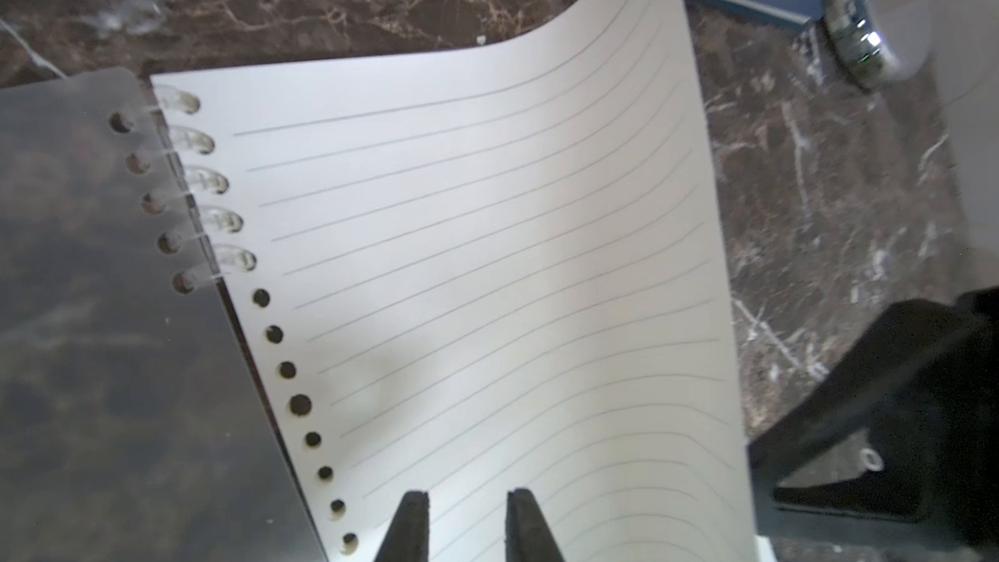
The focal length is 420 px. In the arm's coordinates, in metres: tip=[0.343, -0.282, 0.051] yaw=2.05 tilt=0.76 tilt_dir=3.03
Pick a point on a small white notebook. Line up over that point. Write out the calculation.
Small white notebook: at (471, 200)
Going straight down, the gripper lands at: (406, 466)
Offset right in the picture ≈ 0.021 m
Offset up in the picture ≈ 0.082 m
Picture right, in the arm's axes = (cos(yaw), sin(yaw)) = (cos(2.05), sin(2.05)) = (-0.461, 0.887)
Picture up, in the arm's axes = (-sin(yaw), cos(yaw)) = (-0.887, -0.461)
Move = offset right × picture right + offset up × picture up = 0.021 × (-0.461, 0.887) + 0.082 × (-0.887, -0.461) = (-0.082, -0.019) m
New position = tip + move = (0.343, -0.282) + (-0.082, -0.019) = (0.261, -0.301) m
Length of the move = √((-0.082)² + (-0.019)²) = 0.084 m
Already lined up (within 0.02 m)? 0.084 ≥ 0.02, so no
